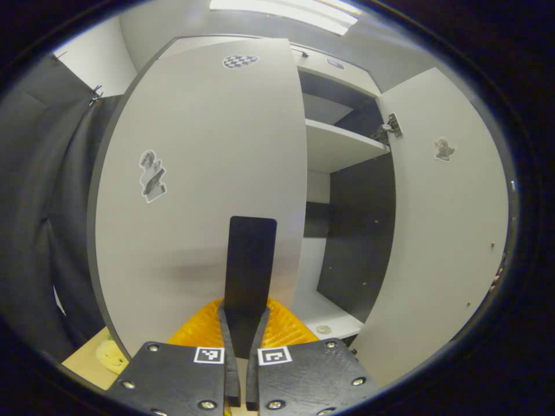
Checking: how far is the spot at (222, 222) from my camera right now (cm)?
about 20.0 cm

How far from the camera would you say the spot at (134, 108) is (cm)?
about 16.5 cm

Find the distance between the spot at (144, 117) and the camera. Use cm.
about 17.0 cm

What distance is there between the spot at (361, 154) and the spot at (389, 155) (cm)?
about 6.9 cm

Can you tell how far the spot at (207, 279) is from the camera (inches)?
about 7.5 in

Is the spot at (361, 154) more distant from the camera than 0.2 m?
yes

